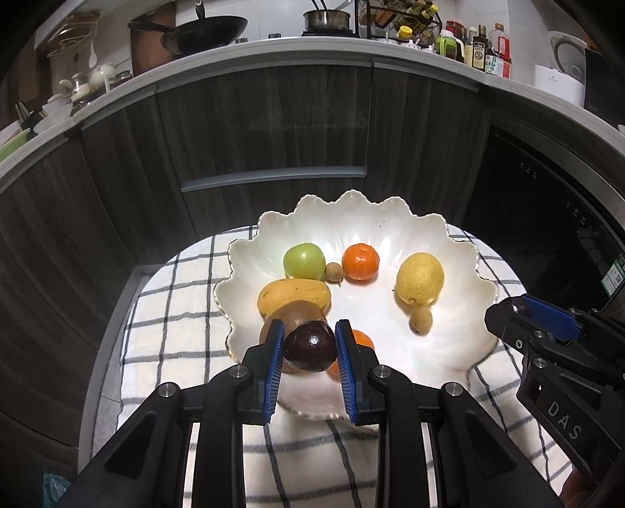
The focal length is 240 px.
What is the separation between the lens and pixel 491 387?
183 millimetres

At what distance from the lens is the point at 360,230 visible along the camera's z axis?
0.330 m

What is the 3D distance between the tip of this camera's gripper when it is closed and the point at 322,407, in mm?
77

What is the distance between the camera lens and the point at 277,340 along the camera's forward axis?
0.101 m

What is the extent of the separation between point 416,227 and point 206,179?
2.069 feet

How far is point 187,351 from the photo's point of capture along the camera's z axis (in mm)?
234

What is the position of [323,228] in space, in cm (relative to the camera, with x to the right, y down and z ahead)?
(1.8, -5.0, 32.2)

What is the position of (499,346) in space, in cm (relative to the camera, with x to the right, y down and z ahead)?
(23.4, 10.1, 21.6)

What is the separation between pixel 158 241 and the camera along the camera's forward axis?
815mm

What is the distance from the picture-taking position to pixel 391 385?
0.067 metres

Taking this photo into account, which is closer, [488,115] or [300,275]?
[300,275]

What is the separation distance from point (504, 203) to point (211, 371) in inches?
31.96

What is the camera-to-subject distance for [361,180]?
2.298 ft

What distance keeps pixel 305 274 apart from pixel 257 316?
0.229 feet

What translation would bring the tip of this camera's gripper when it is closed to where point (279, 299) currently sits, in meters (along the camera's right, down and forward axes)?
(-0.029, -0.002, 0.098)

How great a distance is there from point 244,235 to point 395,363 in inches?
11.36

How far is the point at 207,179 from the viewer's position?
0.668 meters

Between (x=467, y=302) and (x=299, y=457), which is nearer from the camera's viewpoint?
(x=299, y=457)

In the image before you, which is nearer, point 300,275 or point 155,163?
point 300,275

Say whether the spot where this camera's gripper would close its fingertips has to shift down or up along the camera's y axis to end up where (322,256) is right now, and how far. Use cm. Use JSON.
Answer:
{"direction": "up", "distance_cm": 4.4}

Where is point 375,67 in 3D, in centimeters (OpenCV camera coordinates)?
(17.0, -51.1, 44.8)

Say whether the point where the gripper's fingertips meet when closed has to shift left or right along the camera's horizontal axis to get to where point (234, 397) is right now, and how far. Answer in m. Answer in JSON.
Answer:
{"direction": "left", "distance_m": 0.023}

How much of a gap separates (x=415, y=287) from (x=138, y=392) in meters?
0.327

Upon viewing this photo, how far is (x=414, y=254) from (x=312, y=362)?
19.3 cm

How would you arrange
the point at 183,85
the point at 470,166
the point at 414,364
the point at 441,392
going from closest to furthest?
1. the point at 441,392
2. the point at 414,364
3. the point at 183,85
4. the point at 470,166

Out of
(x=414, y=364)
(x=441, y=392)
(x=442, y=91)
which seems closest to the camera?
(x=441, y=392)

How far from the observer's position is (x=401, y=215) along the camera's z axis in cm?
30.8
